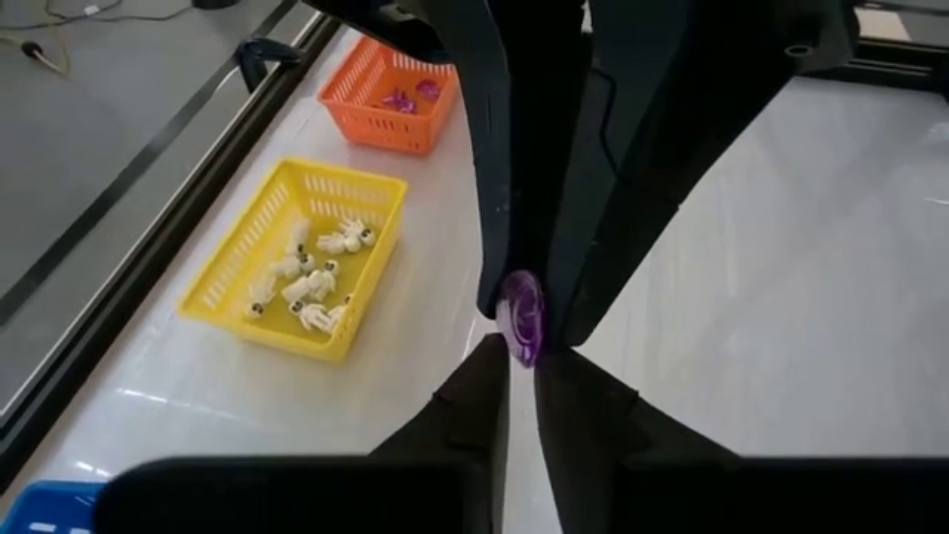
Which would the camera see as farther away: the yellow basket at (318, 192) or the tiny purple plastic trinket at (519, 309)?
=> The yellow basket is more distant.
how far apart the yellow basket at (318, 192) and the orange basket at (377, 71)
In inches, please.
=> roughly 7.9 in
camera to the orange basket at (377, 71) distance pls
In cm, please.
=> Its depth is about 53.2 cm.
